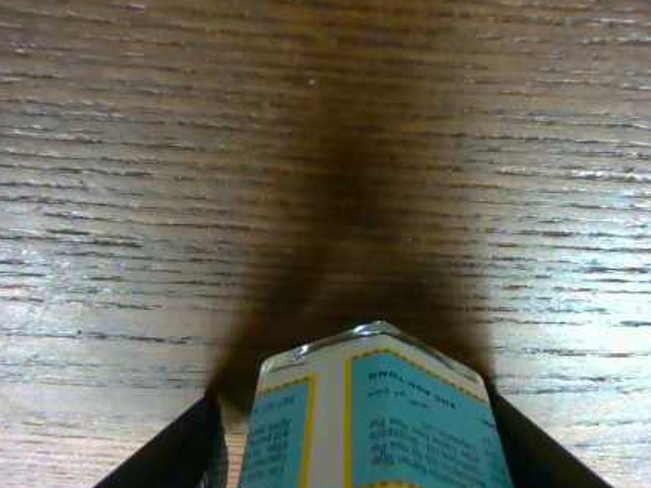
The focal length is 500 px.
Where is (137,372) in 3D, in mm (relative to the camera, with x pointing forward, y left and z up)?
(94, 35, -24)

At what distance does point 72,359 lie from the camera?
0.093 metres

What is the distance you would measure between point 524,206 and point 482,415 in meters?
0.033

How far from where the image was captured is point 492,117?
0.216ft

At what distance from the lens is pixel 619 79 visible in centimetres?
6.2

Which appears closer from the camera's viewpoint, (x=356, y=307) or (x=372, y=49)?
(x=372, y=49)

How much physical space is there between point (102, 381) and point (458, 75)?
0.082 meters

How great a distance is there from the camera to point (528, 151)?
0.068m

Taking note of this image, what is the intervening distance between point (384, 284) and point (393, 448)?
0.027 meters

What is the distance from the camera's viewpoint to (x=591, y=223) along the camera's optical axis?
0.238 feet

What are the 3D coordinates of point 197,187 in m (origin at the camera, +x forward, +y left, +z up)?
(0.073, 0.018, 0.008)

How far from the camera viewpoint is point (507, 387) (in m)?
0.091

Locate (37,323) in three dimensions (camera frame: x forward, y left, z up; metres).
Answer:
(0.089, 0.050, -0.014)

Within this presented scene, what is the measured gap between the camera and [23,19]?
0.063 meters

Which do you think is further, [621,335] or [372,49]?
[621,335]

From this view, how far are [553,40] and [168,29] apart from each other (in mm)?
48

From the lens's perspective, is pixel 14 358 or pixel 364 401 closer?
pixel 364 401

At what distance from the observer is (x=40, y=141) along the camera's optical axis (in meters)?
0.071

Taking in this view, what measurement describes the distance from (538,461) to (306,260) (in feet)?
0.144

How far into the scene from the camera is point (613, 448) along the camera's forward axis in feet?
0.326

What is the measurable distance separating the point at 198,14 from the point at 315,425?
0.055 metres
